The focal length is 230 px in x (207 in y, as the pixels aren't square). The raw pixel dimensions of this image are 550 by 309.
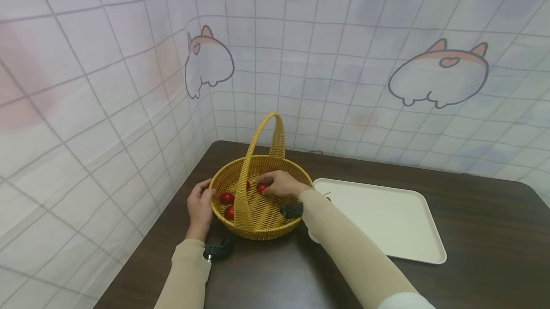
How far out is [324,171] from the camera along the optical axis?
847mm

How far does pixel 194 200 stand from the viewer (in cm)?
51.8

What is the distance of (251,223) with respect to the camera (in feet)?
1.458

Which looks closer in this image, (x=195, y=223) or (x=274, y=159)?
(x=195, y=223)

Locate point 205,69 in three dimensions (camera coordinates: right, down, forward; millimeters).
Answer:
(-187, -254, 616)

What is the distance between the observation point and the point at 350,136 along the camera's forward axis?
731 millimetres

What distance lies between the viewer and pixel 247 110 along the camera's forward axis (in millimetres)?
730

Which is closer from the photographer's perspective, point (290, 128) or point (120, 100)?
point (120, 100)

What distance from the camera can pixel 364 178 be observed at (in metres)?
0.797

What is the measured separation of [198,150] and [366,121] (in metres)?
0.523

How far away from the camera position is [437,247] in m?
0.510

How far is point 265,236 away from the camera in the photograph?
20.19 inches

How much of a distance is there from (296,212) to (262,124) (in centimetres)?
22.0

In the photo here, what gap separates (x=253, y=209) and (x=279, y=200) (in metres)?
0.077

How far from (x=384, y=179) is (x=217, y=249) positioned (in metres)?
0.599

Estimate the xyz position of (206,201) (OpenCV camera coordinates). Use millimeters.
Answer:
(-150, 114, 499)

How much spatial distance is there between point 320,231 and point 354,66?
0.443 metres

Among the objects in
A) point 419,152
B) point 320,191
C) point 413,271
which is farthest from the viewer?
point 419,152

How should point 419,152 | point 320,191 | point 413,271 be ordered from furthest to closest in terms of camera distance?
point 419,152 > point 320,191 > point 413,271

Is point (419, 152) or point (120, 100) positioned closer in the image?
point (120, 100)

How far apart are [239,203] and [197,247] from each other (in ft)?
0.531

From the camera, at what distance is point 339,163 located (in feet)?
2.727

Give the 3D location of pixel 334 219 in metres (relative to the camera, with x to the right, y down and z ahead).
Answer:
(0.107, 0.131, 0.413)
